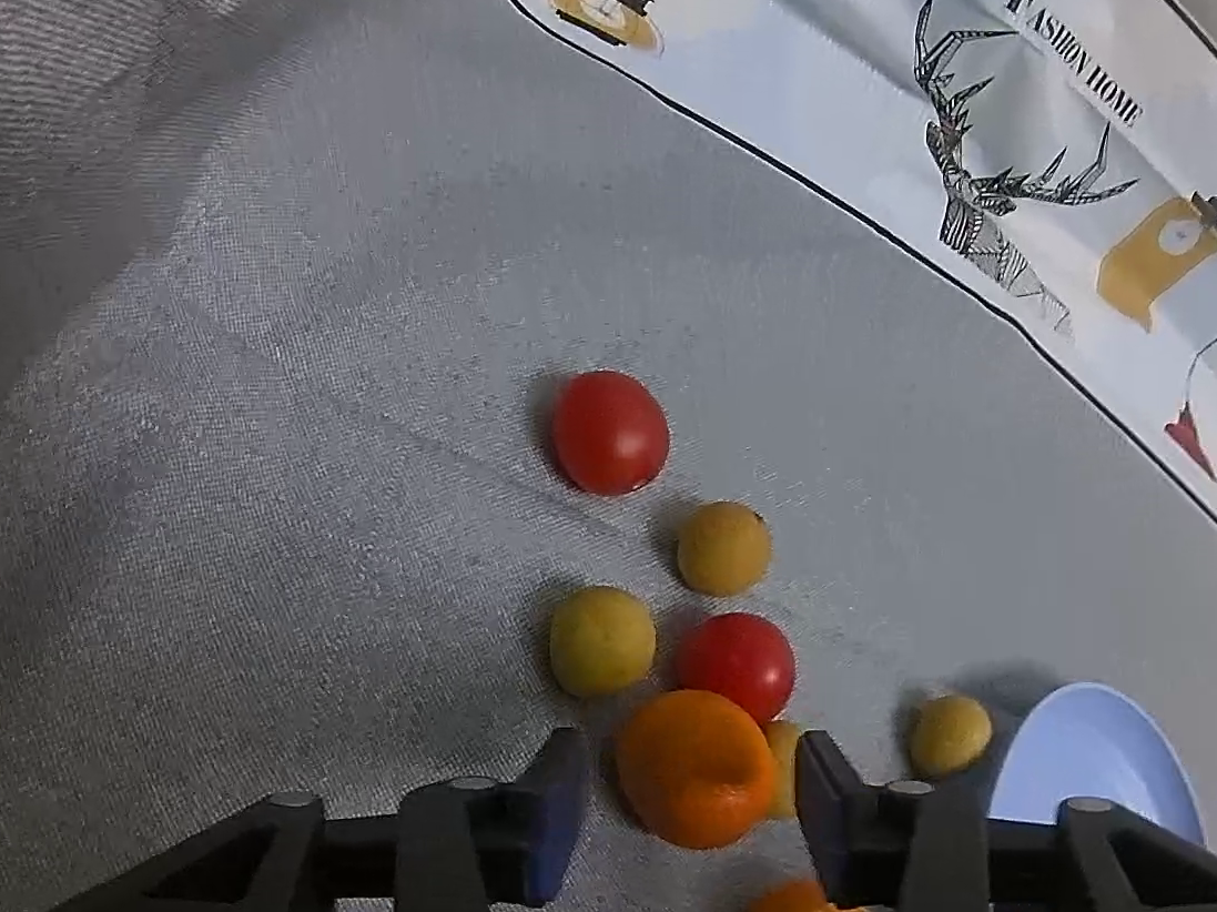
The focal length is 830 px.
How wide must the gripper open to fit around the red tomato located at (611, 435)? Roughly is fine.
Answer:
about 0.03 metres
Can you estimate how far the orange located at (692, 760) is from the small yellow fruit located at (599, 636)? Roughly is fine.
Answer:
about 0.04 metres
If I'm looking through this camera, how far away is the orange located at (692, 760)? Roughly is fine.
Answer:
about 0.18 metres
What does the orange located at (692, 760) measure across? Roughly is fine.
Answer:
about 0.03 metres
Does the small yellow fruit located at (599, 636) measure wider than 0.01 metres across? Yes or no?
Answer:
yes
